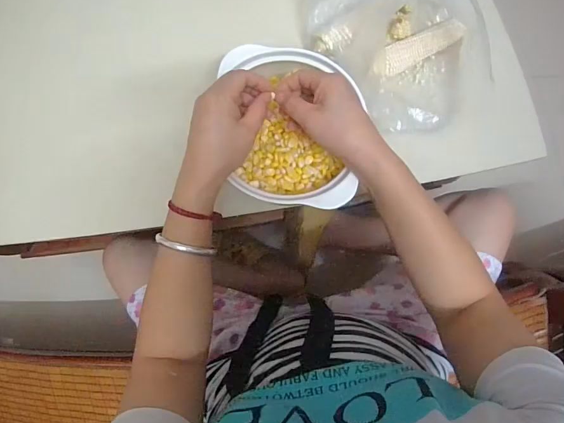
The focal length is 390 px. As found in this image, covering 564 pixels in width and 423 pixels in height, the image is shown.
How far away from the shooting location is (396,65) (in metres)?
0.479

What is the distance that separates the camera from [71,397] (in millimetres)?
627

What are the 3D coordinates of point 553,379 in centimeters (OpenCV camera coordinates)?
(20.6, 13.5, 22.3)

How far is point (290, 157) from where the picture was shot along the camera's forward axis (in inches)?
17.02

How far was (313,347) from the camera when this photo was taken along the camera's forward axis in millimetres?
388

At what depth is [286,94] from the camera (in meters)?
0.379

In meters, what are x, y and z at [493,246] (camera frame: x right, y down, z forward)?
(0.358, 0.068, 0.589)

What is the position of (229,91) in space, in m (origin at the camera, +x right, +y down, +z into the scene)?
(-0.048, -0.111, 0.347)

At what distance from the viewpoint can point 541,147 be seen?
0.482 metres

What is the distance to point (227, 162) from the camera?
36.1 cm

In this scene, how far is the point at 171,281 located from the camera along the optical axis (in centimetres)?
35.3

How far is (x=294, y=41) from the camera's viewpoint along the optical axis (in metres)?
0.530

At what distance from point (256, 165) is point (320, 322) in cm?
19.2

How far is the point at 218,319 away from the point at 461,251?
359mm
